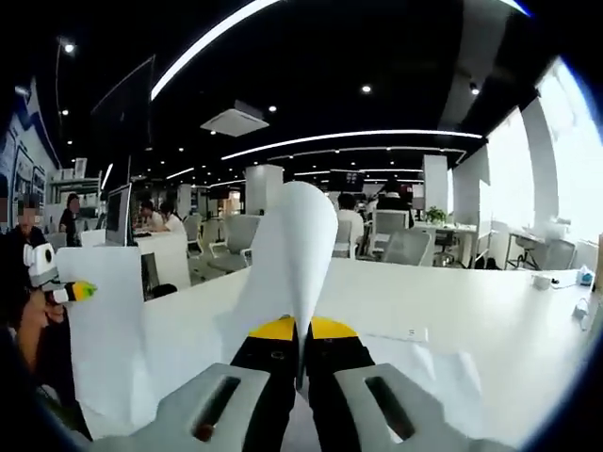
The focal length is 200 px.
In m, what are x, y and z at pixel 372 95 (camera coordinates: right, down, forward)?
(1.185, -2.234, 2.626)

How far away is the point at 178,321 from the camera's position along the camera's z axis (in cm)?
41.0

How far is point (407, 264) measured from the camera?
3.292 feet

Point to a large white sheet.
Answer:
(113,320)

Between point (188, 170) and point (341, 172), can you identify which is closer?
point (341, 172)

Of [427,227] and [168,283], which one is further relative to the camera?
[427,227]

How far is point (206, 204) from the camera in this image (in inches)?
213.95

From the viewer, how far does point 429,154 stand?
14.793ft

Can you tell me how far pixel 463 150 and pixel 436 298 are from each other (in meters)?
5.744

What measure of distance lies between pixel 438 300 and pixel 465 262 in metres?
3.549

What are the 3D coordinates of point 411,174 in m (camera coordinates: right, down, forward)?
(3.508, -1.737, 5.517)

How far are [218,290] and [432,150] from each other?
5863 millimetres

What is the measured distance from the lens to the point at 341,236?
7.388 ft

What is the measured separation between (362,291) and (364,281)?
0.102 metres

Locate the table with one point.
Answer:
(491, 312)

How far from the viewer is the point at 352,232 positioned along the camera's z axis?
2.209 meters

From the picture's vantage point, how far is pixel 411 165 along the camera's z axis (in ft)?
17.861

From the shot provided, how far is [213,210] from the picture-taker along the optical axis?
522.6 cm

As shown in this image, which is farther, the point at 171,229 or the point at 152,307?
the point at 171,229
